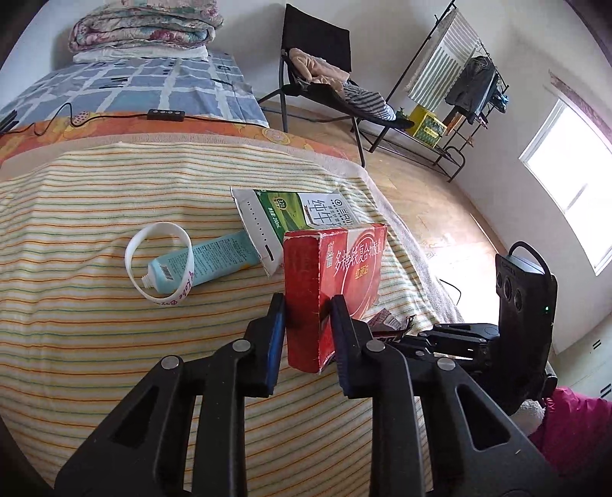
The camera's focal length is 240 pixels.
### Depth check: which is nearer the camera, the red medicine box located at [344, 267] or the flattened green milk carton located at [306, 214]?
The red medicine box

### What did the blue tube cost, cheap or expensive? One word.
Unknown

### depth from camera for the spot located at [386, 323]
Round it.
18 centimeters

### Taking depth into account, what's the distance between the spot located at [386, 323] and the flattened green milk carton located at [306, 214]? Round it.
13 centimeters

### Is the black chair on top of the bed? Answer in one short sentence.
No, the black chair is standing on the floor.

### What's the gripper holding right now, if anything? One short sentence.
It's holding a red box between its jaws.

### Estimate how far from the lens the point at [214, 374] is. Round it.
6 centimeters

